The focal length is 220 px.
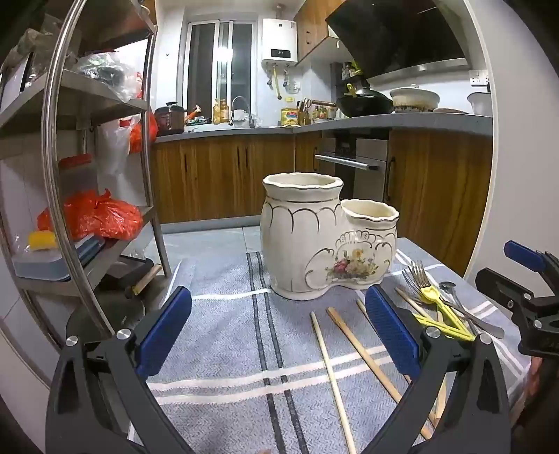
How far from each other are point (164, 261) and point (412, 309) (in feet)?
3.112

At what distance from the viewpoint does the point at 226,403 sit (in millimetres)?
121

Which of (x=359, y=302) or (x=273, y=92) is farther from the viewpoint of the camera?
(x=273, y=92)

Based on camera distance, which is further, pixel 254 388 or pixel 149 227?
pixel 149 227

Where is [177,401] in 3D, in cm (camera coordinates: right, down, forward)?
(-7.8, 13.5, 11.5)

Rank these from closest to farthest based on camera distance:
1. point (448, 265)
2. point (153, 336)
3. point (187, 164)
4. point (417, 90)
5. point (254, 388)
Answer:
point (153, 336)
point (254, 388)
point (448, 265)
point (417, 90)
point (187, 164)

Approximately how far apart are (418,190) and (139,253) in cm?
116.0

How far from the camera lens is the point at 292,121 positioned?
175.1cm

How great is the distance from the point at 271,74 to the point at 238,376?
2.310 meters

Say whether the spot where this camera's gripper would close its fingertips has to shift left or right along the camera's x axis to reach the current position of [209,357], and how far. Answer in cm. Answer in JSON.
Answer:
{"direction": "left", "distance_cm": 6.0}

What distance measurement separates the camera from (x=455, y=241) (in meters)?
0.400

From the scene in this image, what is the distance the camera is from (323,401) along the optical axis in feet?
0.406

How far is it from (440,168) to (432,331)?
0.548 meters

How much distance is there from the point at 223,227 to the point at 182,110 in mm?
1052

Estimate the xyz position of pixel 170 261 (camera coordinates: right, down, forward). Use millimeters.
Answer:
(-682, 207, 1248)

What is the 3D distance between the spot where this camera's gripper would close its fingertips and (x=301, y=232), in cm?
7.9

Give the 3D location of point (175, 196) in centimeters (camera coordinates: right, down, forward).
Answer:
(-77.8, -25.6, 151.7)

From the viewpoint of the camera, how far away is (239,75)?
1.813m

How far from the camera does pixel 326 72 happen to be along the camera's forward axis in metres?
1.626

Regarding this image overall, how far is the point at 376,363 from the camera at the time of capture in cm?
15.0

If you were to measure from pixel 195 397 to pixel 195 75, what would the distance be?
2480mm

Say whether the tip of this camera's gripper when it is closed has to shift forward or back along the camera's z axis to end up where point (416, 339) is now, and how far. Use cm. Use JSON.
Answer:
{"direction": "back", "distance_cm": 7.0}

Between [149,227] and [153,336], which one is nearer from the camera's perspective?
[153,336]

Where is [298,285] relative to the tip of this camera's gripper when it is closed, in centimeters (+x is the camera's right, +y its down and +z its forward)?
(2.3, 2.5, 9.6)

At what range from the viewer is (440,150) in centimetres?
40.9

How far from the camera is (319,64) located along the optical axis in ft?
5.189

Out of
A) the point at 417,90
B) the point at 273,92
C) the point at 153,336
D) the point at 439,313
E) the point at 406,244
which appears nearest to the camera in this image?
the point at 153,336
